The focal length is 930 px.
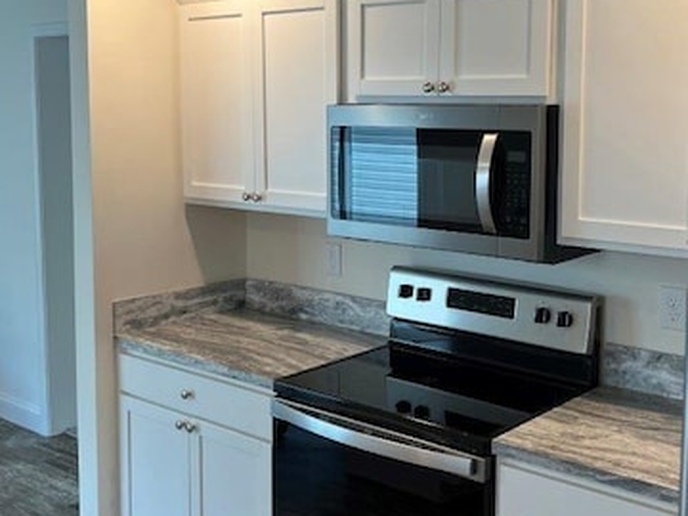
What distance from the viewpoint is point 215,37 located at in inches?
126

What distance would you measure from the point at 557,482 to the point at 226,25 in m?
1.86

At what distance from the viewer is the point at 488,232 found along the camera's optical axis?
97.6 inches

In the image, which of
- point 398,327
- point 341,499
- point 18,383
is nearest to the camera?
point 341,499

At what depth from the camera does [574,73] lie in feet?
7.62

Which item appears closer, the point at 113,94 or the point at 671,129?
the point at 671,129

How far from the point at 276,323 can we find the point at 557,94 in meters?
1.50

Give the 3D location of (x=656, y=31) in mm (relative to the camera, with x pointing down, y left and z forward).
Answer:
(-539, -744, 2170)

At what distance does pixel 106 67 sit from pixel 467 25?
50.6 inches

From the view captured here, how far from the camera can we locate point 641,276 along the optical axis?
2.59m

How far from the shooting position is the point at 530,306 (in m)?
2.76

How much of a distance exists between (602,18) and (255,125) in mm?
1287

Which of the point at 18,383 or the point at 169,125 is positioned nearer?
the point at 169,125

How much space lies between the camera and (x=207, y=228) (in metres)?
3.56

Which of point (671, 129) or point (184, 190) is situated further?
point (184, 190)

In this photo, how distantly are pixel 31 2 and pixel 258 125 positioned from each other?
6.89 feet

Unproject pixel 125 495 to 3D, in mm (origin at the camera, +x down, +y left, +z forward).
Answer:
(839, 773, 3399)

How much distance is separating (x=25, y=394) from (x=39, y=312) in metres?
0.53

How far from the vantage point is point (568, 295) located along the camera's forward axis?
106 inches

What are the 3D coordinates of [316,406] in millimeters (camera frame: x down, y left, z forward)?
(414, 77, 2661)

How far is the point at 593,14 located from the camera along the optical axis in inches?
89.3

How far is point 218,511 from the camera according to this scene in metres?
3.06

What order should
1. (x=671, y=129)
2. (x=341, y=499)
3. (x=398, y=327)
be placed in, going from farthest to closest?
(x=398, y=327) > (x=341, y=499) > (x=671, y=129)
